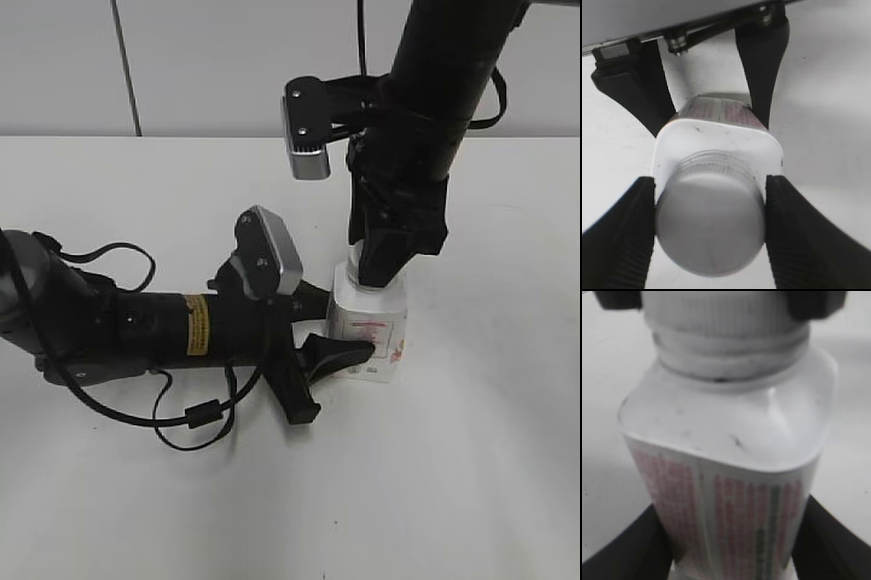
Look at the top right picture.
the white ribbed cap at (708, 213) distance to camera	113 mm
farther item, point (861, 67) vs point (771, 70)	point (861, 67)
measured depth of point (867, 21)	224 mm
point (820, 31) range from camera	226 mm
